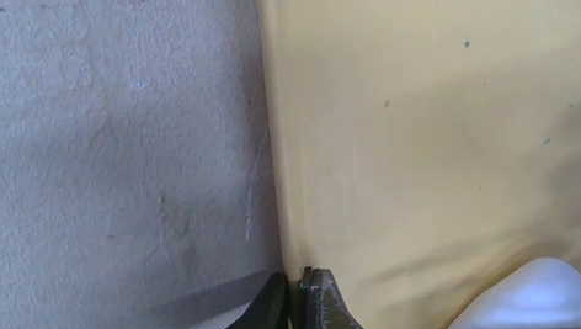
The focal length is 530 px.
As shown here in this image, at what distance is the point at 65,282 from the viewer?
0.131 metres

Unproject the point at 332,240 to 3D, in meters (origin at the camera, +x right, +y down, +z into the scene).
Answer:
(0.013, 0.022, 0.153)

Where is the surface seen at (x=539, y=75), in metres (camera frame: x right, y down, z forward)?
(0.080, -0.028, 0.164)

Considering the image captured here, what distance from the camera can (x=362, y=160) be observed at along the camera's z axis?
0.149 meters

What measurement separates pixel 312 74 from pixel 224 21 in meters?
0.025

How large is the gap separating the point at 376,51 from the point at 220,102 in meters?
0.044

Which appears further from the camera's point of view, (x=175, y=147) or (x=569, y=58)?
(x=569, y=58)

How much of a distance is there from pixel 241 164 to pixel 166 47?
3.4 cm

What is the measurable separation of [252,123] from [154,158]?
0.026 metres

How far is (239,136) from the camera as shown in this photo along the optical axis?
137mm

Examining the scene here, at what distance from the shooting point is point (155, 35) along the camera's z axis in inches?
4.86

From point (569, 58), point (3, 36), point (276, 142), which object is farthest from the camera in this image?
point (569, 58)

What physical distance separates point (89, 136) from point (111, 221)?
0.070ft

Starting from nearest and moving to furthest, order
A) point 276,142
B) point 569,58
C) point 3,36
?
point 3,36 → point 276,142 → point 569,58

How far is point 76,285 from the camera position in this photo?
0.434 feet

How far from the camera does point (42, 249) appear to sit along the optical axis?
12.7 cm

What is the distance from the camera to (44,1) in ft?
0.375

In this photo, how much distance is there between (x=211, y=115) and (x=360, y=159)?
4.3 centimetres

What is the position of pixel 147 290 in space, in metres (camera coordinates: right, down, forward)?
(-0.037, 0.033, 0.139)

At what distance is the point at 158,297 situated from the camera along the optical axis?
14.1 centimetres

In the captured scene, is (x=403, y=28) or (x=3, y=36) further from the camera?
(x=403, y=28)

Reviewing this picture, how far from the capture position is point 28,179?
12.2 cm

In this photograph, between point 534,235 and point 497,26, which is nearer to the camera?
point 497,26
